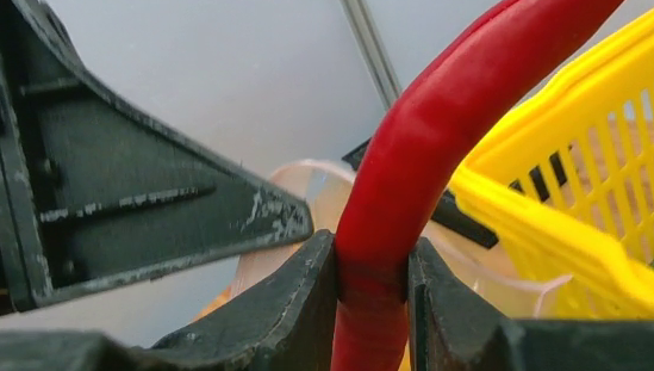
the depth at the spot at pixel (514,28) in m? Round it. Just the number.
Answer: 0.09
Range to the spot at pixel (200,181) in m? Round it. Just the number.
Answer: 0.17
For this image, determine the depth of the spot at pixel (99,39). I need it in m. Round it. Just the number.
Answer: 0.64
